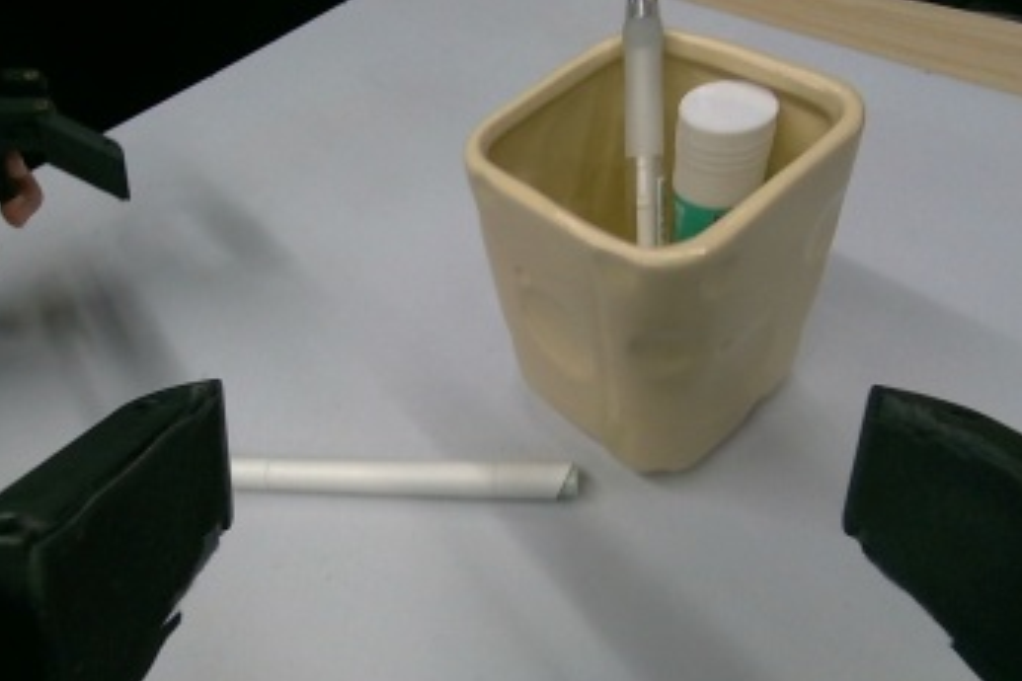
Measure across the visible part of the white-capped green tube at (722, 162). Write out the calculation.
Physical span ≈ 2.3 cm
Edges: (677, 159), (765, 165)
Span in the image = √((765 - 677)² + (165 - 159)²) = 88 px
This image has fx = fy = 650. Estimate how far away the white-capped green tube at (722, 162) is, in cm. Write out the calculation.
Distance from the camera = focal length · physical span / span in the image = 650 · 2.3 / 88 = 17.0 cm
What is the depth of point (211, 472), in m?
0.080
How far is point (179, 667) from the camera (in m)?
0.219
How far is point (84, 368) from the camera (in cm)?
32.7
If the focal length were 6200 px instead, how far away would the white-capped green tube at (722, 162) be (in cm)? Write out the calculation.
Distance from the camera = focal length · physical span / span in the image = 6200 · 2.3 / 88 = 162.0 cm
